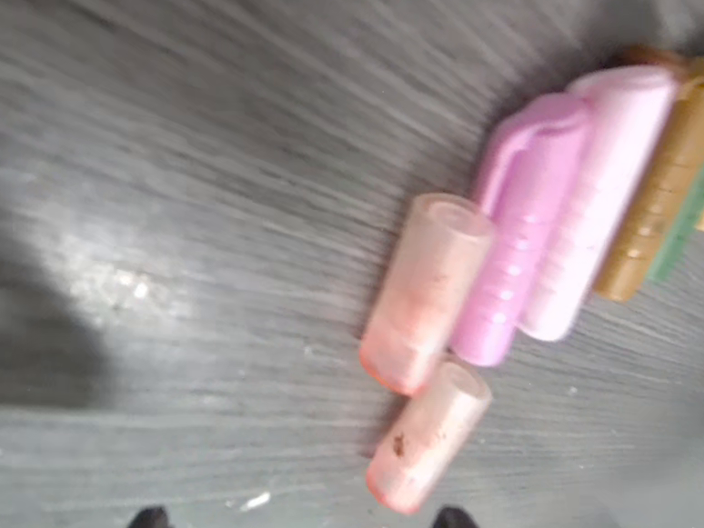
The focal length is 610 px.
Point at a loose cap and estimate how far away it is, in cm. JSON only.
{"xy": [429, 434], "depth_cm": 14.2}
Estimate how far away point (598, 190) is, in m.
0.116
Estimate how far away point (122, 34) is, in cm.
7.3
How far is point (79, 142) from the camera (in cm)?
7.7
